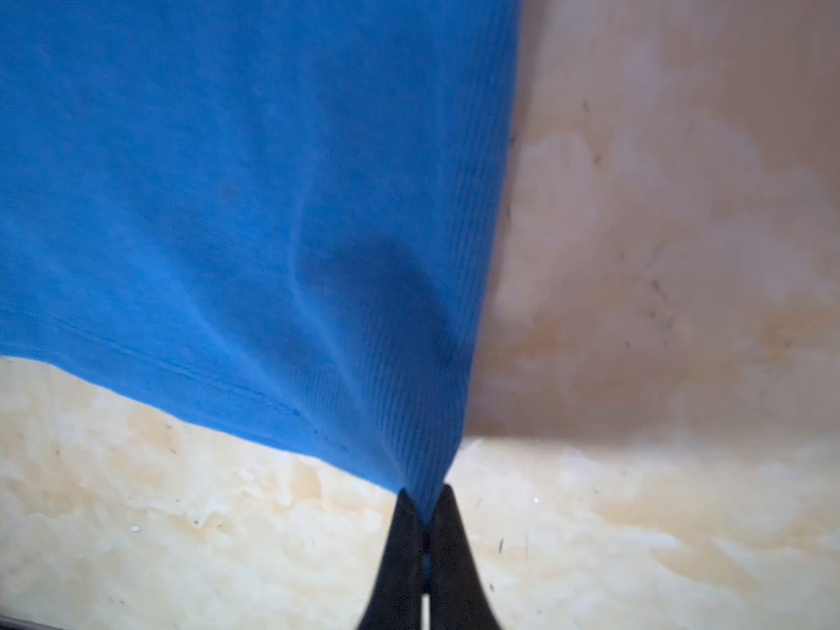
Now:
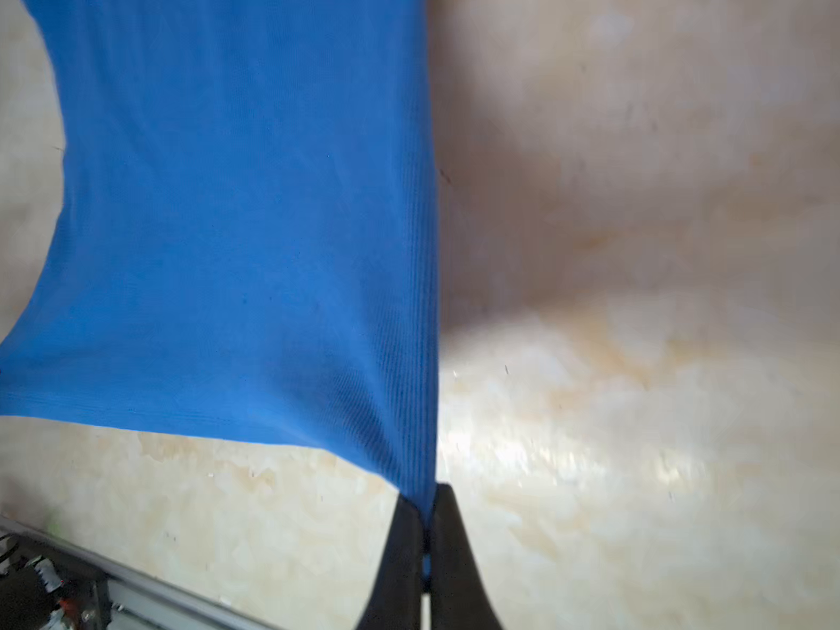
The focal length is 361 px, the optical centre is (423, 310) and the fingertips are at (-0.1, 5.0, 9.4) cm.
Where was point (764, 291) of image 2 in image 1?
out of view
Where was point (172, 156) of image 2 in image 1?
out of view
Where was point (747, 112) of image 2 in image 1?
out of view
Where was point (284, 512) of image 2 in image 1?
[260, 562]
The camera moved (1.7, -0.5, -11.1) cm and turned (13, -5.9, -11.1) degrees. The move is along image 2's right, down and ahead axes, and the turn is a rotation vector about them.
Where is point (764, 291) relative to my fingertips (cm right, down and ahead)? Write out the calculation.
In image 1: out of view, so can't triangulate
Estimated depth ≈ 14.2 cm
Right of the camera = (x − centre x) × depth / focal length = (764 − 423) × 14.2 / 361 = 13.4 cm
Down from the camera = (y − centre y) × depth / focal length = (291 − 310) × 14.2 / 361 = -0.7 cm
Offset = (right, down, depth) − fingertips = (13.4, -0.7, 14.2) − (-0.1, 5.0, 9.4) = (13.5, -5.7, 4.8) cm
Would closing now pinch that exact spot? no
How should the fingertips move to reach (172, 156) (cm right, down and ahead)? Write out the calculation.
In image 1: out of view, so can't triangulate
Estimated depth ≈ 24.1 cm
Right of the camera ≈ -16.9 cm
Down from the camera ≈ -9.7 cm
Offset = (right, down, depth) − fingertips = (-16.9, -9.7, 24.1) − (-0.1, 5.0, 9.4) = (-16.8, -14.7, 14.7) cm
Would closing now pinch that exact spot? no
